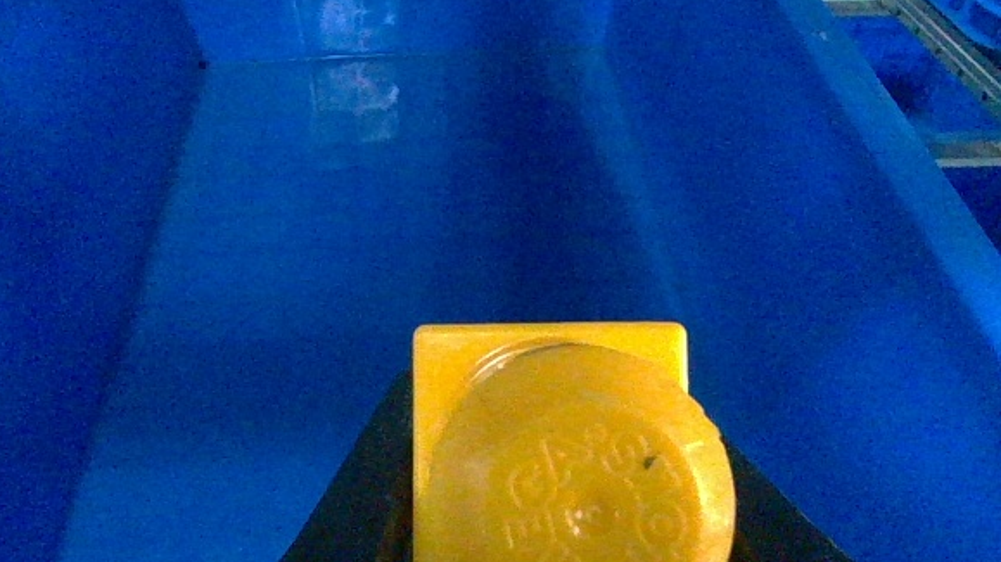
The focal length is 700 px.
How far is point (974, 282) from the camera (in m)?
0.187
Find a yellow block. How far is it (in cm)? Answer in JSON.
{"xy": [573, 490], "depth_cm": 6.3}
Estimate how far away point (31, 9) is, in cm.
32.2
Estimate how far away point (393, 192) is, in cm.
43.2
